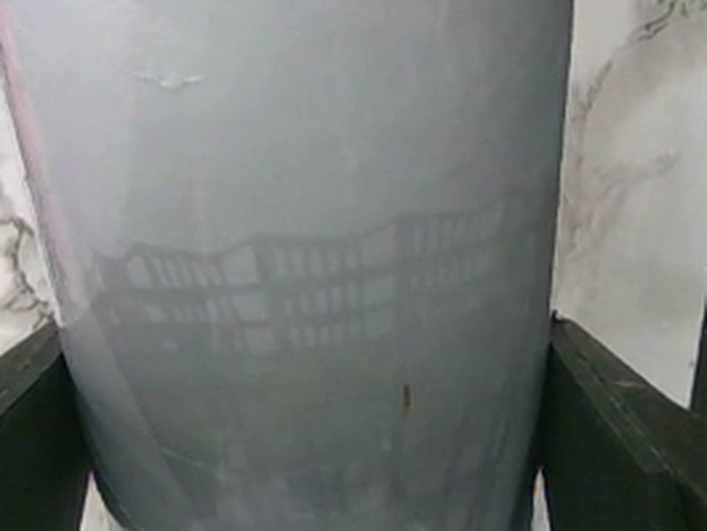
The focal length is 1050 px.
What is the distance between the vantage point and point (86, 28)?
9.0 cm

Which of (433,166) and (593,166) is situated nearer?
(433,166)

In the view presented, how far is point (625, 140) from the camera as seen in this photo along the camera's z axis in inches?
12.65

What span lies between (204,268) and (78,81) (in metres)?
0.02

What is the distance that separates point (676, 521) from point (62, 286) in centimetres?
6.7

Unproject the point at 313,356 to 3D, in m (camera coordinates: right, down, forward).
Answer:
(-0.004, 0.009, 0.104)

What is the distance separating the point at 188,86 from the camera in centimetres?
9.0

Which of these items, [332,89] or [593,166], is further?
[593,166]

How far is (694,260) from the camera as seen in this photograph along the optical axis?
0.32 metres

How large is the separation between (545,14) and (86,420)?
71 millimetres

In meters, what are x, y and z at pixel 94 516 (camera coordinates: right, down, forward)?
(-0.084, 0.081, 0.342)

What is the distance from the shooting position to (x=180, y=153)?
0.09 m

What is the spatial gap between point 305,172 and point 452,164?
0.01 meters

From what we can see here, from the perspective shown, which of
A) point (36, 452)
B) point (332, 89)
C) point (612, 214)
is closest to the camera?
point (332, 89)

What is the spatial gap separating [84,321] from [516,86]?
0.05 metres

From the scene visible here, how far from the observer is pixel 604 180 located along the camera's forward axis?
0.32 metres

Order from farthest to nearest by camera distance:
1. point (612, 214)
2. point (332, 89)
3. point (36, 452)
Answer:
point (612, 214)
point (36, 452)
point (332, 89)

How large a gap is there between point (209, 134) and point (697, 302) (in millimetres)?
254

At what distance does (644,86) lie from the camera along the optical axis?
32.1cm

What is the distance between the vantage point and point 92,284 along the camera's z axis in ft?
0.35

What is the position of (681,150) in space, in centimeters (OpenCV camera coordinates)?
(10.1, -3.5, 31.9)

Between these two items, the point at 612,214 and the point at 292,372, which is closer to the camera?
the point at 292,372

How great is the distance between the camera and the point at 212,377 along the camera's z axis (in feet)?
0.35
